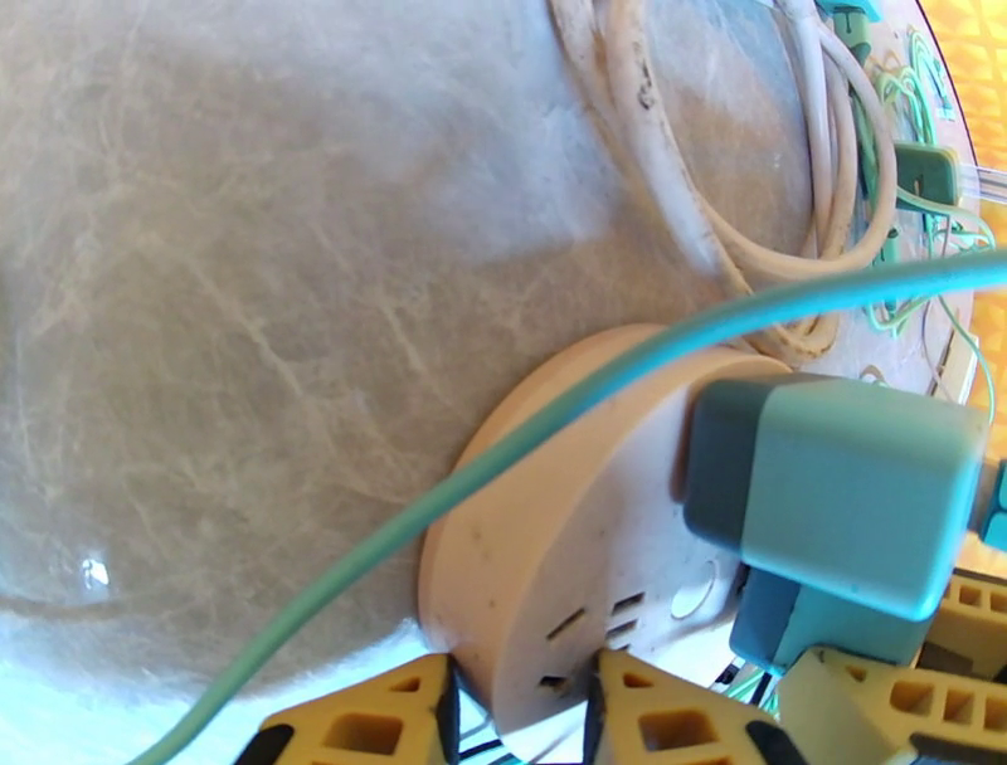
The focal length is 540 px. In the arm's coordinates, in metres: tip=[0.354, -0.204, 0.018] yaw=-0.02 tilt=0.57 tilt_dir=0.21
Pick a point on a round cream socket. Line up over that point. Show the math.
Round cream socket: pixel (554, 527)
Going straight down, the gripper lands at: (523, 663)
Gap right in the image ≈ 0.001 m
Gap up in the image ≈ 0.035 m
Image right, in the arm's axes = (cos(yaw), sin(yaw)) = (cos(-0.02), sin(-0.02)) = (1.000, -0.020)
Image up, in the arm's axes = (-sin(yaw), cos(yaw)) = (0.020, 1.000)
Move = gap right · image right + gap up · image up = 0.001 · (1.000, -0.020) + 0.035 · (0.020, 1.000) = (0.002, 0.035) m
New position = tip + move = (0.354, -0.204) + (0.002, 0.035) = (0.356, -0.169) m
Length of the move = √(0.002² + 0.035²) = 0.035 m
Lined up before moving (within 0.02 m)? 0.035 ≥ 0.02, so no
